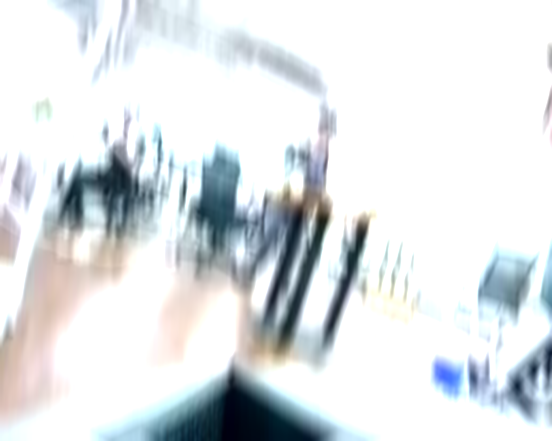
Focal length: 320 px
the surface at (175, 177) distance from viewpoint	15.9 feet
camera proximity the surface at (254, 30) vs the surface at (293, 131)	the surface at (254, 30)
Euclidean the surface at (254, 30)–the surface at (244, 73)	2.8 feet
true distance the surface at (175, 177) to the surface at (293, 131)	6.7 feet
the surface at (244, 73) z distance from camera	14.8 feet
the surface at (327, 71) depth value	13.1 feet
